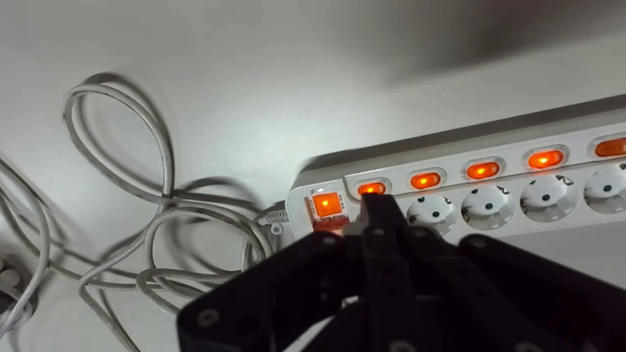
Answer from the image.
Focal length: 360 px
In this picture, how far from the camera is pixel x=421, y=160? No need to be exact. 275 millimetres
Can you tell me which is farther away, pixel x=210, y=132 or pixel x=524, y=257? Pixel x=210, y=132
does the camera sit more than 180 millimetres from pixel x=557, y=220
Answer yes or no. Yes
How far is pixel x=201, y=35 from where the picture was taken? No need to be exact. 298 millimetres
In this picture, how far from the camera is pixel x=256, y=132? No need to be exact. 325 millimetres
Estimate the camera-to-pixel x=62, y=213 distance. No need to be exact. 398 millimetres
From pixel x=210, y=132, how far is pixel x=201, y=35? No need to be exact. 83 millimetres
